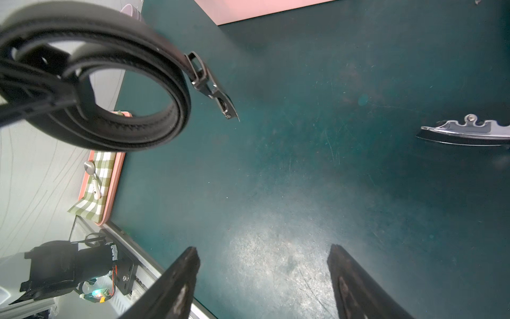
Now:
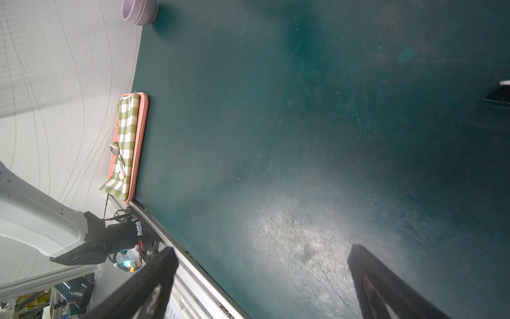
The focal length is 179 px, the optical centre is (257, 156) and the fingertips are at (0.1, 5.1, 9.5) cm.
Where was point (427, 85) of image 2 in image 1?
[379, 123]
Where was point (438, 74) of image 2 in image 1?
[385, 116]
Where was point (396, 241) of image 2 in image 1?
[363, 247]
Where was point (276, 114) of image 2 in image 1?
[263, 140]
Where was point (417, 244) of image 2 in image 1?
[378, 248]
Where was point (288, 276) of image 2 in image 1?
[274, 287]
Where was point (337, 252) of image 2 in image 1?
[316, 261]
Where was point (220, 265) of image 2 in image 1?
[206, 284]
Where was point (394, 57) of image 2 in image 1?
[355, 101]
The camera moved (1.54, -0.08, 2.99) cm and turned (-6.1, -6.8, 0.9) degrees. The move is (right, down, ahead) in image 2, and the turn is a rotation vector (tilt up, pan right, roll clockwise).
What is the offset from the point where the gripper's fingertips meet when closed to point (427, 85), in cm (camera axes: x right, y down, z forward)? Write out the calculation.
Same point in image 1: (379, 123)
Lens distortion: small, but non-square pixels can throw off triangulation
Depth by eye ≈ 16.3 cm
Right of the camera ≈ 15.5 cm
Down from the camera ≈ -6.1 cm
Offset = (right, down, depth) - fingertips = (15.5, -6.1, 16.3) - (0.1, 5.1, 9.5) = (15.4, -11.2, 6.8) cm
Between the fingers? no
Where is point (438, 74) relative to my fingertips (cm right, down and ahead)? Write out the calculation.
Same point in image 1: (385, 116)
Lens distortion: small, but non-square pixels can throw off triangulation
Depth by eye ≈ 15.9 cm
Right of the camera ≈ 16.1 cm
Down from the camera ≈ -6.8 cm
Offset = (right, down, depth) - fingertips = (16.1, -6.8, 15.9) - (0.1, 5.1, 9.5) = (16.0, -11.9, 6.4) cm
Between the fingers? no
